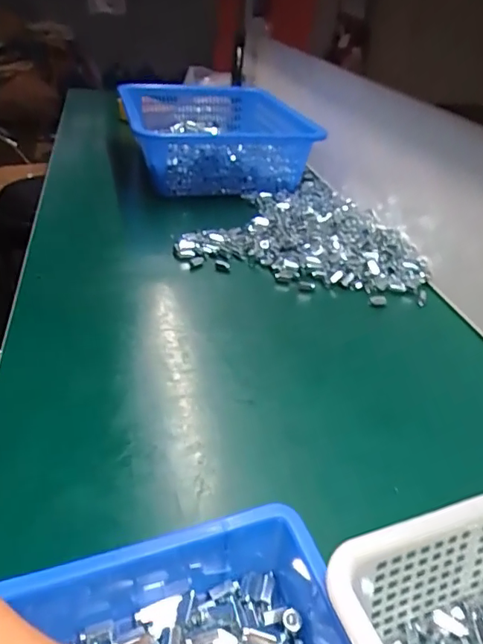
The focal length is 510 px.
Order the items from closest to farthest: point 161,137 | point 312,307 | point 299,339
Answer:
point 299,339 → point 312,307 → point 161,137

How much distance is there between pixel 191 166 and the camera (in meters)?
0.901

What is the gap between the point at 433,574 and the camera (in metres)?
0.336

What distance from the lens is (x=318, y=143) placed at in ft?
3.066

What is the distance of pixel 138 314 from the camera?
633mm

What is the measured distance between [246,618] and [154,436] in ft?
0.581

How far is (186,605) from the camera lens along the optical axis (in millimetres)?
328

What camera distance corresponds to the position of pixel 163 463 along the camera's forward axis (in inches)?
17.54

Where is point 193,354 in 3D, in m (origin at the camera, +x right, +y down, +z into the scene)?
(-0.054, 0.036, 0.570)

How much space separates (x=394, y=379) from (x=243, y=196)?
0.535 meters

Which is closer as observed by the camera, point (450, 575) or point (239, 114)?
point (450, 575)

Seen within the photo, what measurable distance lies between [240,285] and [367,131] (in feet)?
1.365

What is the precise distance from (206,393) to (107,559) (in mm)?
224

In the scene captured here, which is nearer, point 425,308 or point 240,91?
point 425,308

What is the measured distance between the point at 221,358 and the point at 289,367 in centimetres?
7.5

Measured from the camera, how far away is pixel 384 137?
923mm

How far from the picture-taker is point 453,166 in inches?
33.58

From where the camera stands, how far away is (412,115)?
2.900ft

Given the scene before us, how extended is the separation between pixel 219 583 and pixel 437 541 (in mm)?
147

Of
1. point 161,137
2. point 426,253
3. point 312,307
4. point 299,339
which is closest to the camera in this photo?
point 299,339

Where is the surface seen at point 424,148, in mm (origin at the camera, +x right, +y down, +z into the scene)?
(333, -316, 929)

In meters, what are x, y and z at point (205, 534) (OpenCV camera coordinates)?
(-0.023, 0.134, 0.326)

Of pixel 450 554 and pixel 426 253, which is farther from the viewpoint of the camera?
pixel 426 253
